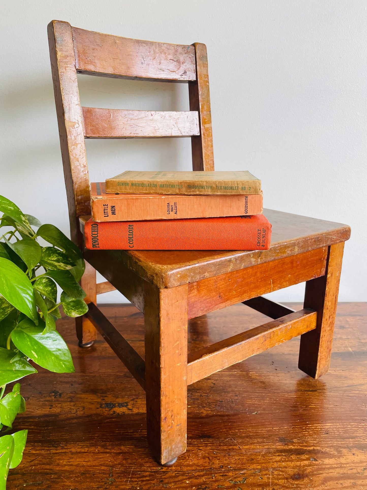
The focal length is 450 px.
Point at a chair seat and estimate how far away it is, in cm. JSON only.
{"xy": [231, 260], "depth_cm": 49.7}
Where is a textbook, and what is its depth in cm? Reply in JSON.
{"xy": [181, 234], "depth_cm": 49.7}
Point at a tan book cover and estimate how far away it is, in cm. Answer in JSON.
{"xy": [168, 206], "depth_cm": 49.3}
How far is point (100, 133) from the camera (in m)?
0.648
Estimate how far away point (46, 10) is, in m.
0.738
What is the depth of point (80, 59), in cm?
61.4
